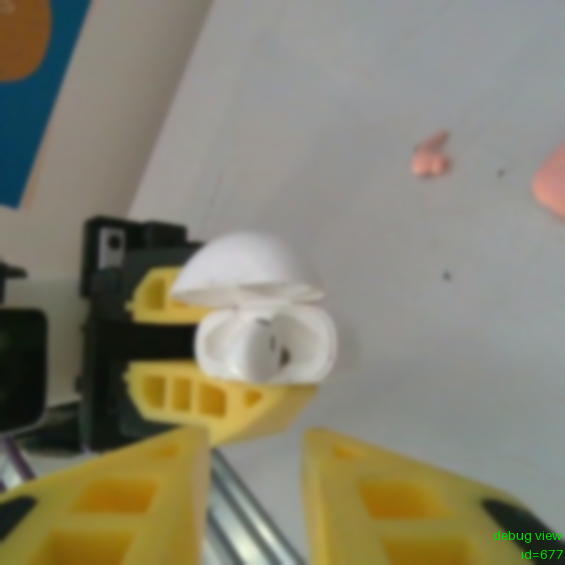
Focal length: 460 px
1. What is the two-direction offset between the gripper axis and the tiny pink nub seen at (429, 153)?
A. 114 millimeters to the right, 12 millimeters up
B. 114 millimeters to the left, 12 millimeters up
A. 114 millimeters to the right, 12 millimeters up
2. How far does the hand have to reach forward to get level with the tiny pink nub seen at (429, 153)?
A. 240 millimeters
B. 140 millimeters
A. 240 millimeters
